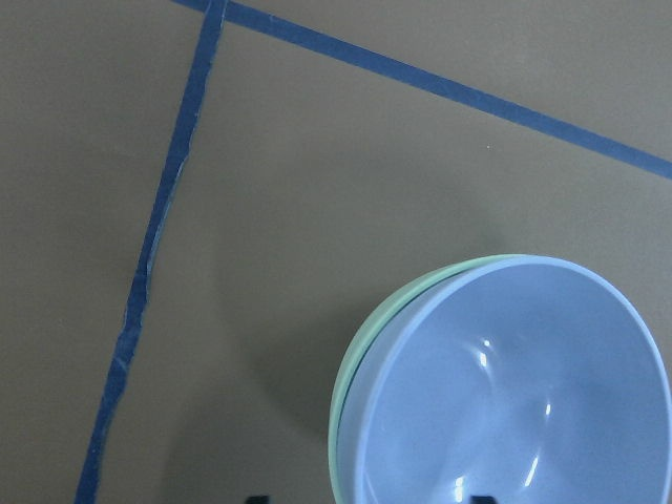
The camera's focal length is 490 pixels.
camera depth of the surface at x=23, y=38 - 21.9 centimeters
line length the surface at x=54, y=152 to the surface at x=271, y=23 - 11.9 centimeters
the surface at x=593, y=435 z-depth - 24.5 centimeters
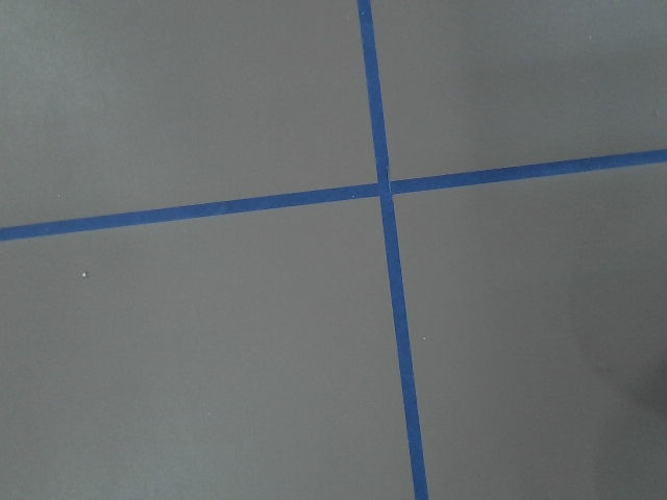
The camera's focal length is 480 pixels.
camera depth of the surface at x=429, y=381 - 36.0 centimeters
line length the surface at x=43, y=71 to the surface at x=453, y=204 - 32.6 centimeters
the surface at x=453, y=204 z-depth - 35.9 centimeters
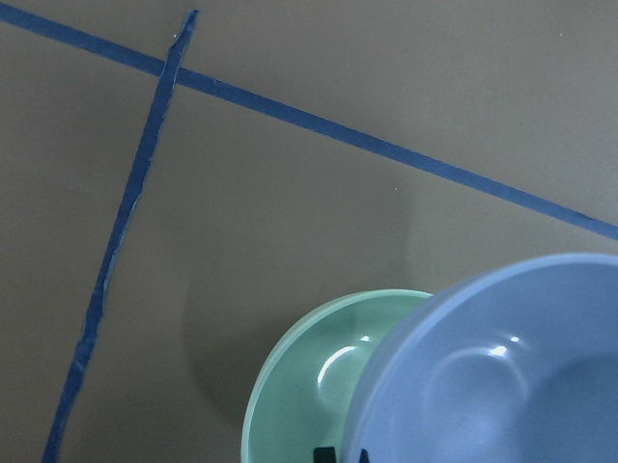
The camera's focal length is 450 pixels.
camera depth of the surface at x=482, y=40 - 29.3 centimeters
line length the surface at x=320, y=28 to the surface at x=482, y=40 - 10.8 centimeters
the surface at x=558, y=158 z-depth - 31.0 centimeters
